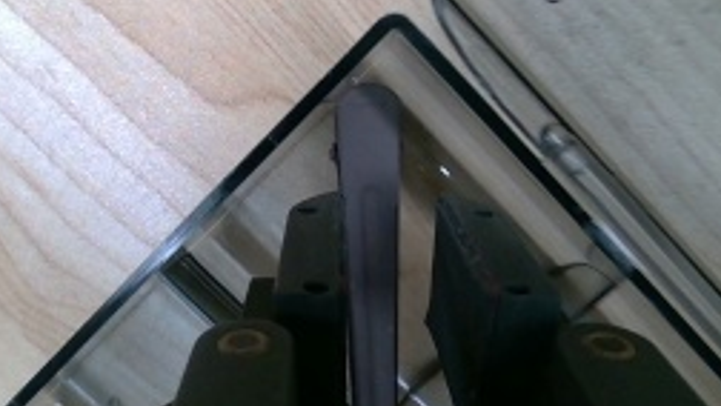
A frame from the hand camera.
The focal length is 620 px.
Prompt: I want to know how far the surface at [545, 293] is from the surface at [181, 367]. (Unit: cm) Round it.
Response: 10 centimetres

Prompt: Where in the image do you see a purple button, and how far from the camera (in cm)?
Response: Purple button not visible

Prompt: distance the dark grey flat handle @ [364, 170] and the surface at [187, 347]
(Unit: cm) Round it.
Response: 7 centimetres

